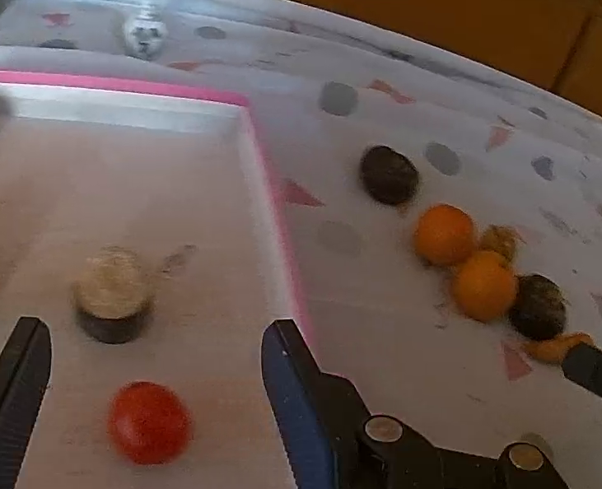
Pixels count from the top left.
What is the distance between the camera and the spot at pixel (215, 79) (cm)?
34.1cm

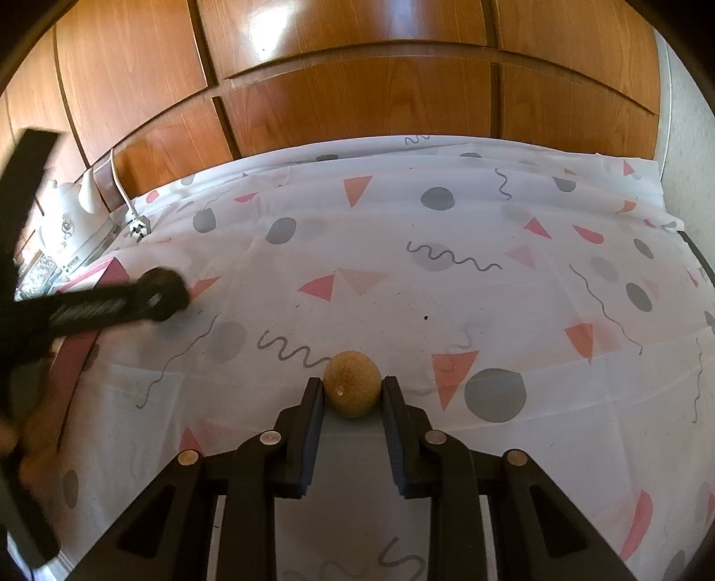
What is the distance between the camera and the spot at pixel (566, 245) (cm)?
16.7cm

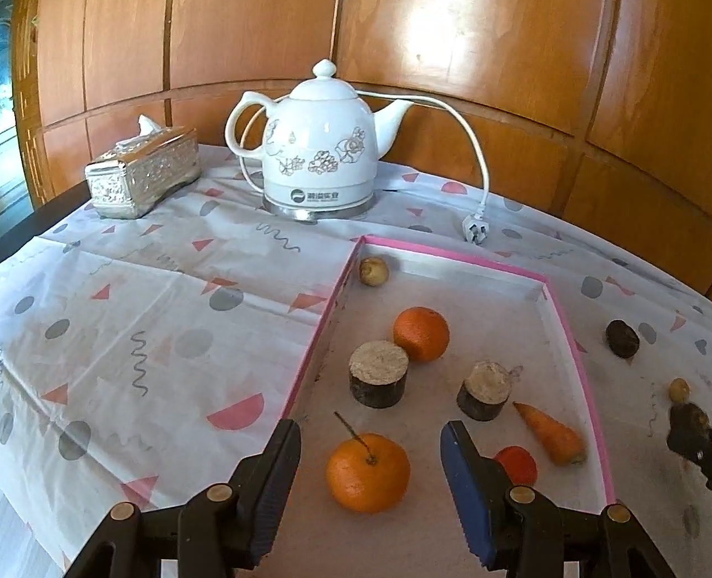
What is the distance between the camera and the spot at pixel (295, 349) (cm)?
23.6cm

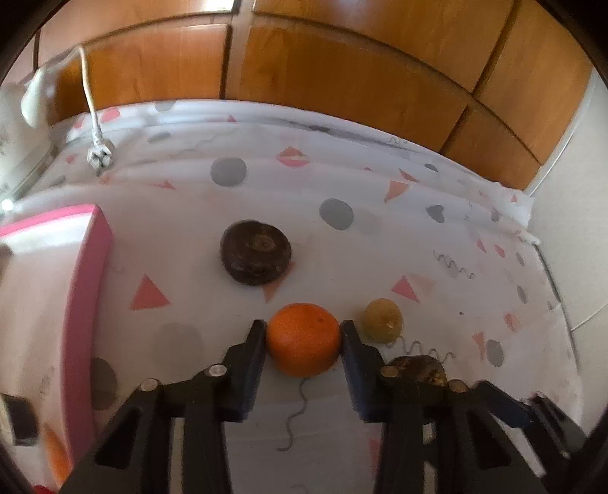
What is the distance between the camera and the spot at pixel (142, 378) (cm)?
9.1cm

